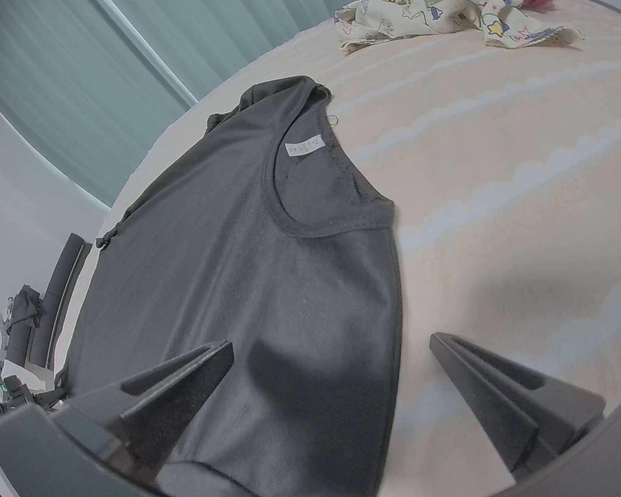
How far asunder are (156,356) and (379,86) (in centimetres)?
31.6

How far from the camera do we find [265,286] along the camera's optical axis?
123 mm

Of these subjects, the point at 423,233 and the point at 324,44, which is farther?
the point at 324,44

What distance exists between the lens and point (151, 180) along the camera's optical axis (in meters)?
0.479

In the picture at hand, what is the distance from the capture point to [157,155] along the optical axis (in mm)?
686

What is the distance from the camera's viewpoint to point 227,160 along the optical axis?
235mm

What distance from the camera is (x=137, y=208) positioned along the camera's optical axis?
0.369 m

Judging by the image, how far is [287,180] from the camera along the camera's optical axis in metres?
0.159

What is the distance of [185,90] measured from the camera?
1.138m

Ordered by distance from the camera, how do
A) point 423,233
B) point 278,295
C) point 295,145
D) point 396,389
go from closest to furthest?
1. point 396,389
2. point 423,233
3. point 278,295
4. point 295,145

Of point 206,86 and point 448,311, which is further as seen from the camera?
point 206,86

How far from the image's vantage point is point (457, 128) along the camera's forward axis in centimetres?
11.1

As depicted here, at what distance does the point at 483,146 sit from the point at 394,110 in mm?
81

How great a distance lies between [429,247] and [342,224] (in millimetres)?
48

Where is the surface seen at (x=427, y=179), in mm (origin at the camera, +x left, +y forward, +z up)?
(-65, 107, 38)

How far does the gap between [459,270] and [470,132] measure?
96mm

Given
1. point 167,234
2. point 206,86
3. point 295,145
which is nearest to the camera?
point 295,145

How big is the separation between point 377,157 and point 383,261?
3.03 inches

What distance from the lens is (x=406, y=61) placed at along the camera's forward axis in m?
0.179

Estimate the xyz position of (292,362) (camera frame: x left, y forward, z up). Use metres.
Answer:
(0.009, 0.093, -0.052)

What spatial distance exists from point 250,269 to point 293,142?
0.405 ft

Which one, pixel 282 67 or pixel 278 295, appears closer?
pixel 278 295

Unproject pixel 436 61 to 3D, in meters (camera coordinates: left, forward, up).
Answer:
(-0.130, 0.155, 0.194)
